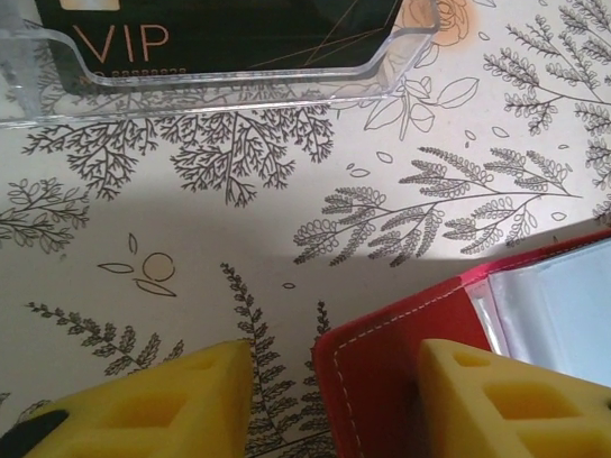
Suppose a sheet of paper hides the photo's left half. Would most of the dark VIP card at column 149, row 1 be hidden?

Yes

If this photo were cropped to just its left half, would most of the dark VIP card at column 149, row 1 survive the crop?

Yes

